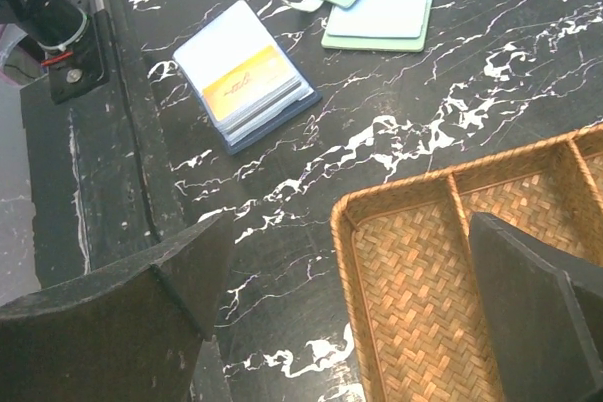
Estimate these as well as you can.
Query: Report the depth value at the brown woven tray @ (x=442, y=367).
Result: I'd say 30.4 centimeters.
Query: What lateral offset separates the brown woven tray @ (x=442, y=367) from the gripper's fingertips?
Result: 6.8 centimeters right, more or less.
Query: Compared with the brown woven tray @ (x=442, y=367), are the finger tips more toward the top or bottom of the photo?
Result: The finger tips are closer to the top edge than the brown woven tray @ (x=442, y=367).
